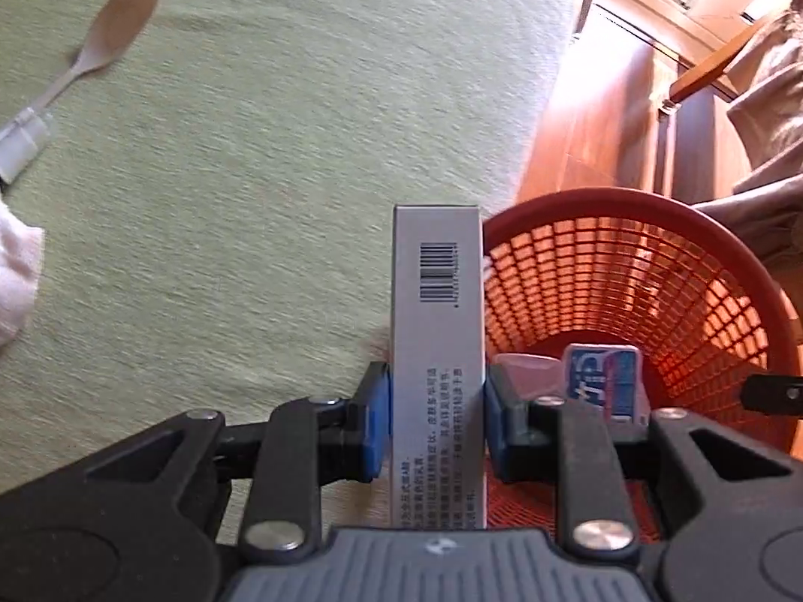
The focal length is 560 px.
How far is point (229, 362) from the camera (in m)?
0.264
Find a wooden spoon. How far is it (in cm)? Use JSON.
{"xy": [110, 30], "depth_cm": 26.0}
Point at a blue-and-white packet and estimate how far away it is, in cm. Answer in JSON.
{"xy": [602, 375], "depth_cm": 33.5}
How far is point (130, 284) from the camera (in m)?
0.246
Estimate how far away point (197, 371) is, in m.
0.254
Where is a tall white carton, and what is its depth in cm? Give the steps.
Location: (438, 334)
Endpoints: (388, 367), (484, 367)
Span in pixels = 484 - 388 = 96 px
Physical span ≈ 2.3 cm
Depth = focal length * physical span / span in pixels = 560 * 2.3 / 96 = 13.4 cm
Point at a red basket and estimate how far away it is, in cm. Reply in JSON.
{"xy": [718, 244], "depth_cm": 26.4}
